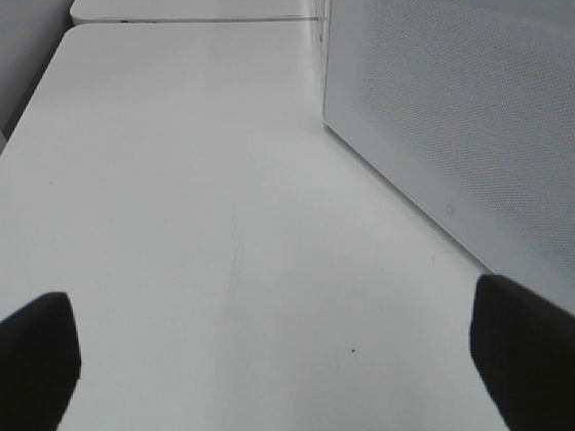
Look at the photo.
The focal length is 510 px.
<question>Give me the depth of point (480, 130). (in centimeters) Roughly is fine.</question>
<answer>36 centimeters</answer>
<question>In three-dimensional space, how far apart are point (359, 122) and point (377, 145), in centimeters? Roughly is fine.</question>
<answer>3 centimeters</answer>
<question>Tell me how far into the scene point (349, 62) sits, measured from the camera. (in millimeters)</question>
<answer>461 millimeters</answer>
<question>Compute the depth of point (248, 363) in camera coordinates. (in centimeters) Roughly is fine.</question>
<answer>38 centimeters</answer>
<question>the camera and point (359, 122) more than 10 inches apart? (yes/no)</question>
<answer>yes</answer>
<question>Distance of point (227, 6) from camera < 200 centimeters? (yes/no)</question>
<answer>yes</answer>
